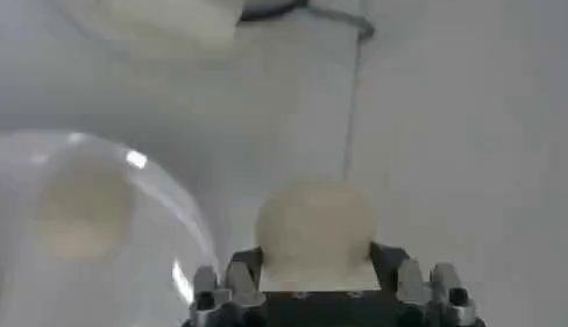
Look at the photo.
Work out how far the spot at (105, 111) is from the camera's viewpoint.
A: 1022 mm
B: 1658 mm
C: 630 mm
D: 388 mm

D

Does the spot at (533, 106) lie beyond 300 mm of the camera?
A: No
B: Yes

B

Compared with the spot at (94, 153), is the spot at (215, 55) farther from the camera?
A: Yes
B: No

A

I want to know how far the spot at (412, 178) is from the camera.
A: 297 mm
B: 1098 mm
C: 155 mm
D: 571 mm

D

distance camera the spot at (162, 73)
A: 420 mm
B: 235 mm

A

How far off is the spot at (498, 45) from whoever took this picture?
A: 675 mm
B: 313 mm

A

